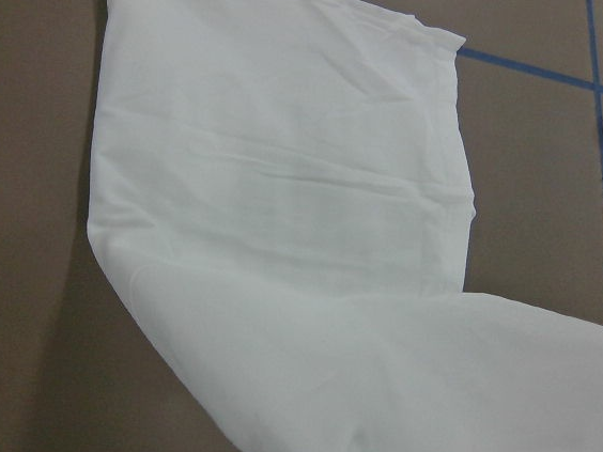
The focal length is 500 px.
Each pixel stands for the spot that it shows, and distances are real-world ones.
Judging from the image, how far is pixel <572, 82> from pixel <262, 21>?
38.3 centimetres
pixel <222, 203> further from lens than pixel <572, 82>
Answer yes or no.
No
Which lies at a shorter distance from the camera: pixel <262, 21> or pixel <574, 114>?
Pixel <262, 21>
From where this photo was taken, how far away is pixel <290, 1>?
43.7 centimetres
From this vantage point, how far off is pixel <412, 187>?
46.0 centimetres
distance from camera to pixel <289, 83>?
42.6 centimetres
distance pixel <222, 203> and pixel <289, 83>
12.2 centimetres
